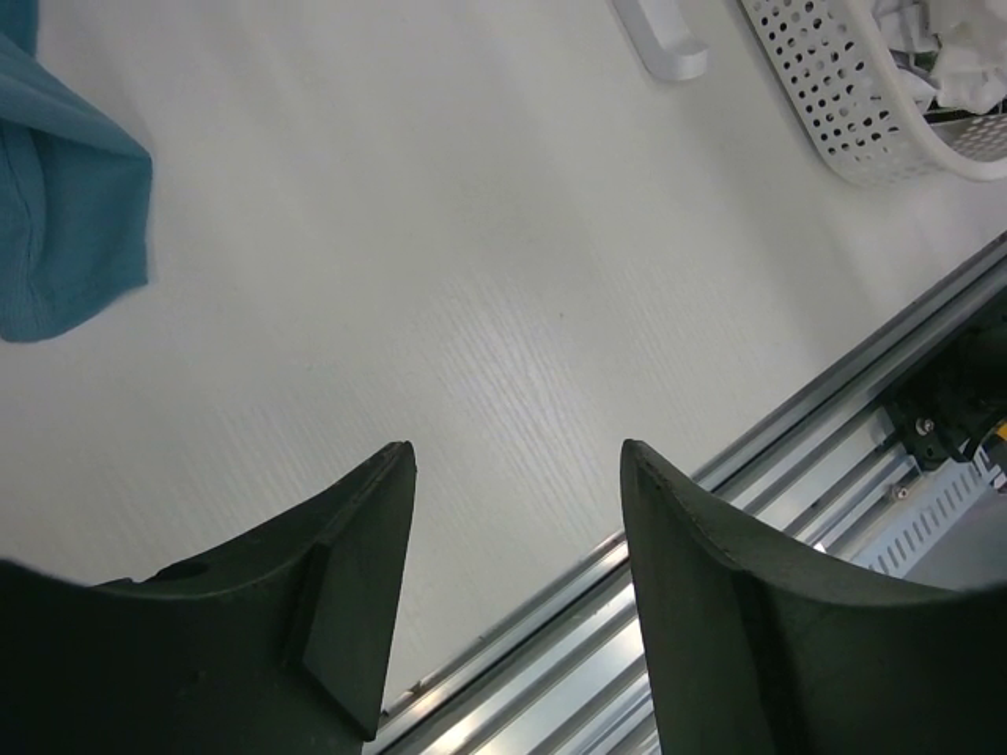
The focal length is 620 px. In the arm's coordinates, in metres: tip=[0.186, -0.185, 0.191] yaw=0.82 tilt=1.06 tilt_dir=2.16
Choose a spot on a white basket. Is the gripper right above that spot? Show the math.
White basket: at (834, 63)
Going straight down, the gripper lands at: (389, 463)
Offset right in the image ≈ 0.263 m
Offset up in the image ≈ 0.251 m
Image right, in the arm's axes = (cos(yaw), sin(yaw)) = (cos(0.82), sin(0.82)) = (0.682, 0.731)
Image up, in the arm's axes = (-sin(yaw), cos(yaw)) = (-0.731, 0.682)
Move = offset right * image right + offset up * image up = 0.263 * (0.682, 0.731) + 0.251 * (-0.731, 0.682) = (-0.004, 0.363) m
Target = tip + move = (0.186, -0.185) + (-0.004, 0.363) = (0.182, 0.178) m
Distance to move = sqrt((-0.004)^2 + 0.363^2) = 0.363 m
Lined up (within 0.02 m)? 0.363 >= 0.02, so no
